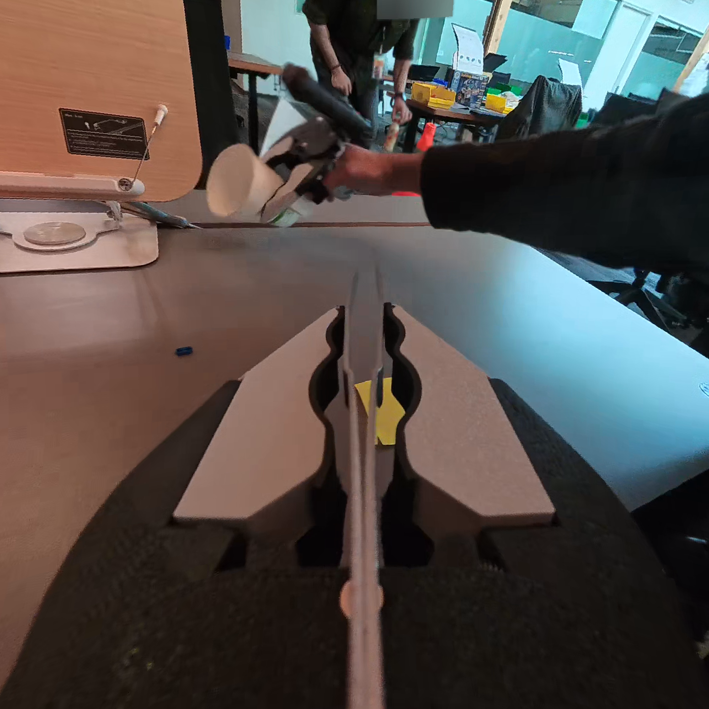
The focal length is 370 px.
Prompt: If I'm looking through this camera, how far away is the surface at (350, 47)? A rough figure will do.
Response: about 68 inches

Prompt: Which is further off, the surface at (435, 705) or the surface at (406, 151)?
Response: the surface at (406, 151)

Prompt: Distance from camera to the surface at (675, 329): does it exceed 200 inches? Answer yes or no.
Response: no

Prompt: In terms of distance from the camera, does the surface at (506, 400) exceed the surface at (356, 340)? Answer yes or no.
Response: no

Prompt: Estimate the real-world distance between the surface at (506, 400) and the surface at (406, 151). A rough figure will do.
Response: about 131 inches

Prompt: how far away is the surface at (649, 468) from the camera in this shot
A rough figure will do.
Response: about 13 inches

